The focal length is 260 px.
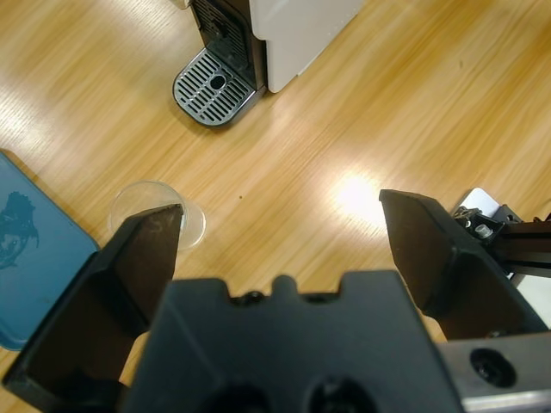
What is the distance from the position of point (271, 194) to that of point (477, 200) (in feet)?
0.863

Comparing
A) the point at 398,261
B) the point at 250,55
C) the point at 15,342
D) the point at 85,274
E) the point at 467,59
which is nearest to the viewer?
the point at 85,274

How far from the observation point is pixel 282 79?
1.020ft

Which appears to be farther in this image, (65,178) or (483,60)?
(483,60)

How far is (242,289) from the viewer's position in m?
0.319

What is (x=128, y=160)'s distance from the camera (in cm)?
32.2

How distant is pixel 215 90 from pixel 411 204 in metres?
0.285

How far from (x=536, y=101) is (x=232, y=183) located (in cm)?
44.1

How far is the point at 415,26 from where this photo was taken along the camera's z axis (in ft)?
1.138

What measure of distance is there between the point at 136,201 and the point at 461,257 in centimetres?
25.8

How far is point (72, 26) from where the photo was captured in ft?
1.073

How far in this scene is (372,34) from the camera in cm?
34.4

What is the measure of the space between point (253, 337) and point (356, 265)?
29.9 centimetres

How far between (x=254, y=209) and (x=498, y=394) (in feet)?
0.970

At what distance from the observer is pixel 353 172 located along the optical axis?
33.3 cm

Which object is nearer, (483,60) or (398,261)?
(398,261)

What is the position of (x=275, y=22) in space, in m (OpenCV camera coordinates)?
(-0.005, -0.169, 0.215)

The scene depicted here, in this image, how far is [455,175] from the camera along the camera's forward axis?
33.8cm

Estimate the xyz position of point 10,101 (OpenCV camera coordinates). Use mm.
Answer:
(-355, -159, 319)

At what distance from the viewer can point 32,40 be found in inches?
12.75

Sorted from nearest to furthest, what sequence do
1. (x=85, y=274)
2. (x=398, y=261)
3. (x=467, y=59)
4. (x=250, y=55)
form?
(x=85, y=274) → (x=398, y=261) → (x=250, y=55) → (x=467, y=59)

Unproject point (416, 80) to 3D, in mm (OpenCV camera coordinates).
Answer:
(181, -192, 343)
